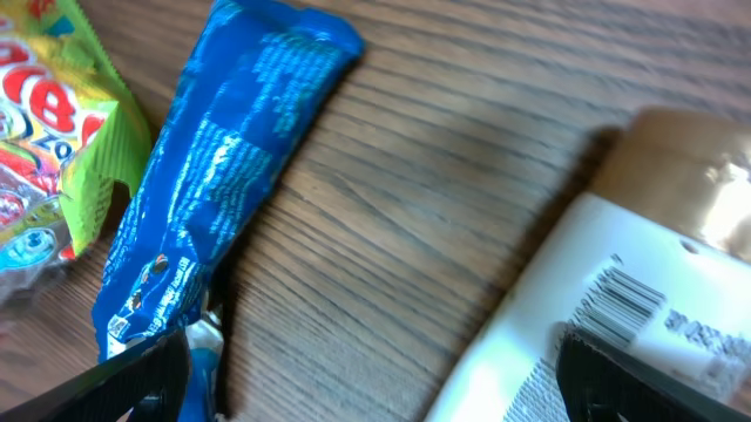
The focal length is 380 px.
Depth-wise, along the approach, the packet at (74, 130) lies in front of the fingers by 7.5 centimetres.
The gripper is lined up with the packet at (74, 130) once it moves 11.8 centimetres left and 3.8 centimetres up.
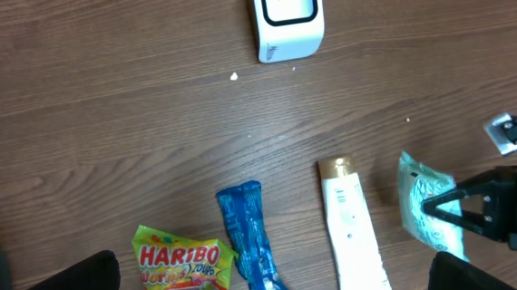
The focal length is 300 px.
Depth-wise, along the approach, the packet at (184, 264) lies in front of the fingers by 20.0 centimetres.
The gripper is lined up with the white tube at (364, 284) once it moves 13.3 centimetres right and 26.2 centimetres down.
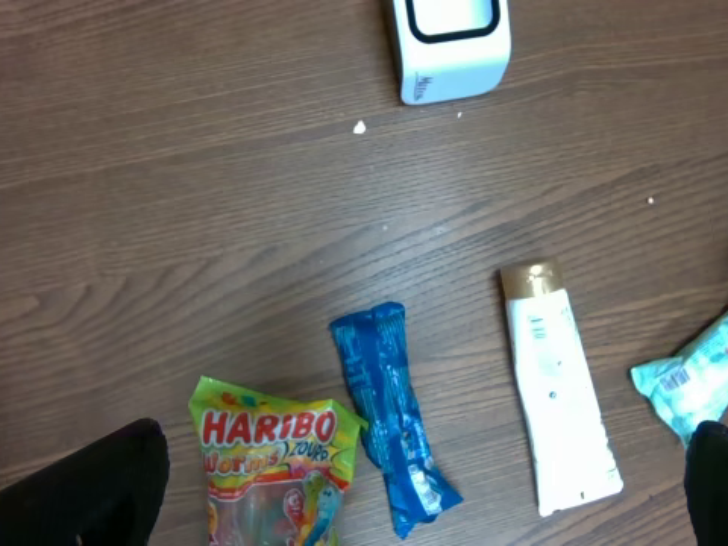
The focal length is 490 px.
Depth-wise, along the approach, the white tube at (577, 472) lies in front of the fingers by 22.8 centimetres.
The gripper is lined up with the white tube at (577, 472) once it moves 13.3 centimetres right and 25.9 centimetres down.
